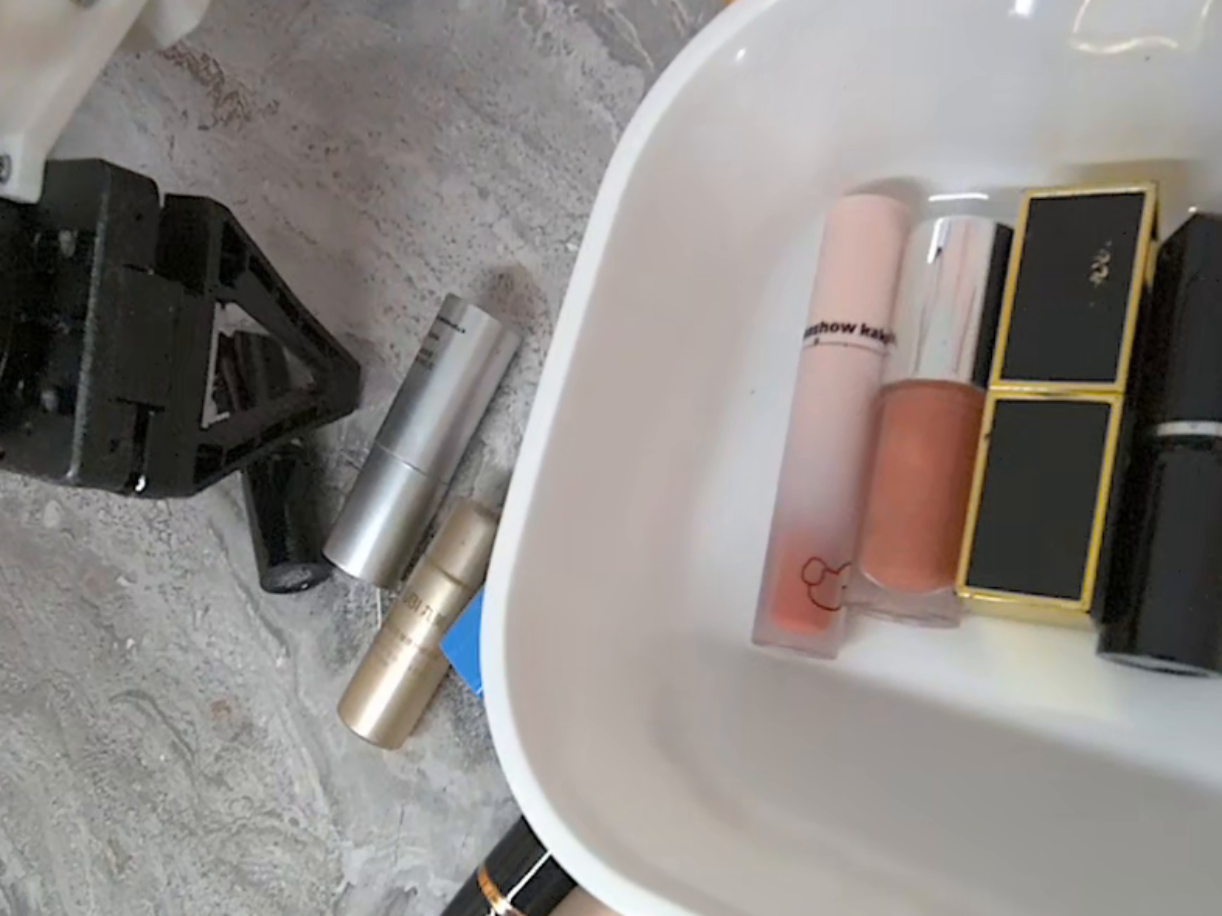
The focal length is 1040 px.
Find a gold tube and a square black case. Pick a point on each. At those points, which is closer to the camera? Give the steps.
Gold tube: pixel (418, 631), depth ≈ 27.0 cm
Square black case: pixel (1055, 364), depth ≈ 19.0 cm
Depths: 19.0 < 27.0
Closer to the camera: square black case
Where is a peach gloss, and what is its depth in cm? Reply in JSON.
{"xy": [932, 433], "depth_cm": 20.2}
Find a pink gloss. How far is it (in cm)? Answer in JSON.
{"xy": [826, 418], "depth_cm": 21.7}
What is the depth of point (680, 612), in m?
0.238
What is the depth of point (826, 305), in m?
0.220
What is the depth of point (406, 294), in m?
0.317
